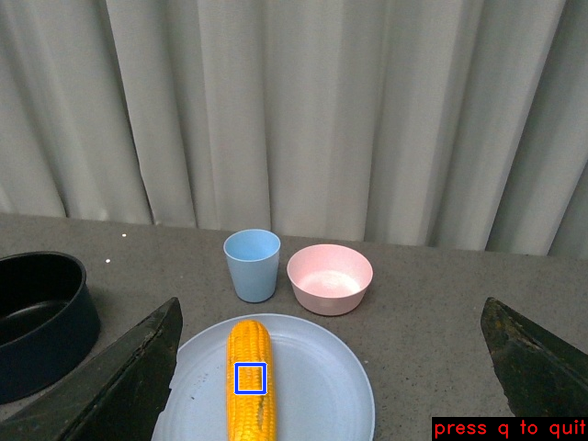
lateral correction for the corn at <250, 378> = Left.
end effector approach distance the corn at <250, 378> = 153 millimeters.
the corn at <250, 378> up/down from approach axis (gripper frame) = 234 millimeters down.
